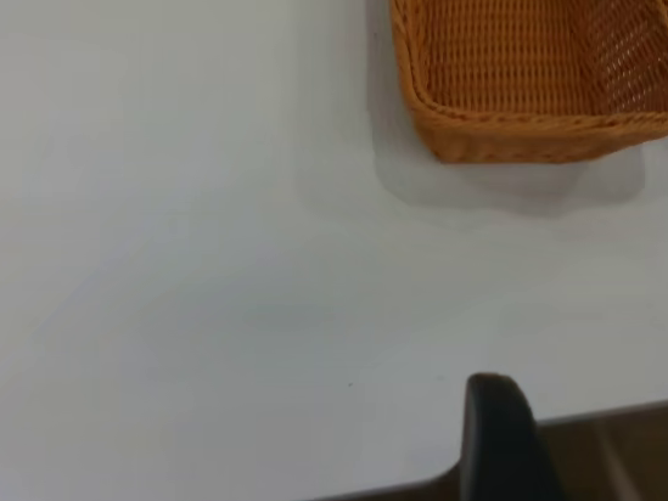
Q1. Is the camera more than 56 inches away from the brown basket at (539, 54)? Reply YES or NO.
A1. NO.

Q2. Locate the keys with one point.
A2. Can't see any keys.

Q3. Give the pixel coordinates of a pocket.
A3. Not visible.

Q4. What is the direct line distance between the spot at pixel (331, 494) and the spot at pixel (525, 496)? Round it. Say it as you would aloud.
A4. Fifteen inches.

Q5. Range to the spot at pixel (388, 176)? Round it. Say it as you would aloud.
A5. Twenty-two inches.

